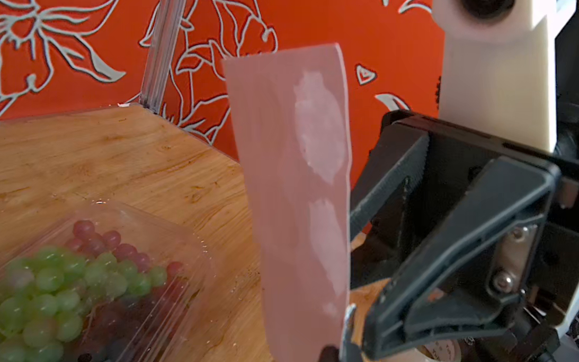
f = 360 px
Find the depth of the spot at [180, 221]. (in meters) That's 0.545 m.
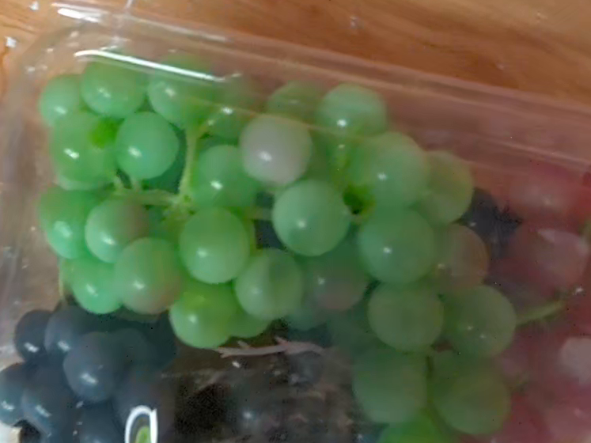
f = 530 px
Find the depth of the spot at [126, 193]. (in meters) That's 0.142 m.
